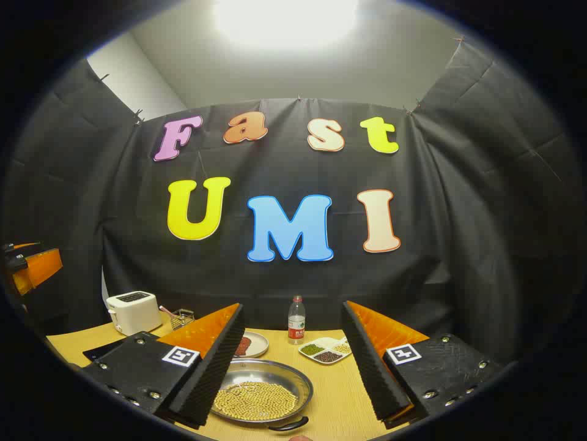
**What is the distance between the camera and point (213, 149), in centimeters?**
roughly 87.3cm

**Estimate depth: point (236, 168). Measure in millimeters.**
roughly 844mm

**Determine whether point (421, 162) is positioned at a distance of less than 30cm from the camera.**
no

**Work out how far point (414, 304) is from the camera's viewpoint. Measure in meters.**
roughly 0.666m

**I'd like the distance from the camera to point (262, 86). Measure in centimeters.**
roughly 188.3cm

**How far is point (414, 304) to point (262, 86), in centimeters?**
roughly 278.8cm

